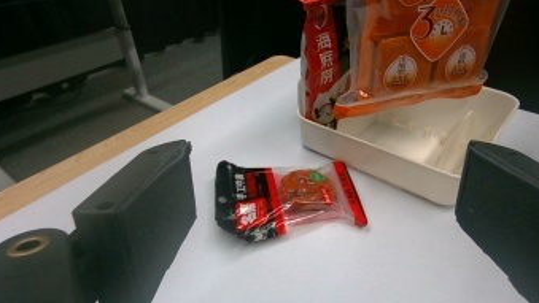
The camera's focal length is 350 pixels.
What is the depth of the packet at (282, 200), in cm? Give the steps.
Real span ≈ 15.3 cm
Edge pixels: (215, 200), (360, 200)
Span in the image = 360 − 215 = 145 px
Distance = focal length × real span ÷ span in the image = 350 × 15.3 ÷ 145 = 36.9 cm
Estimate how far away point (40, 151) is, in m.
1.542
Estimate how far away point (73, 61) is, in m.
1.564
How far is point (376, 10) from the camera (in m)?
0.330
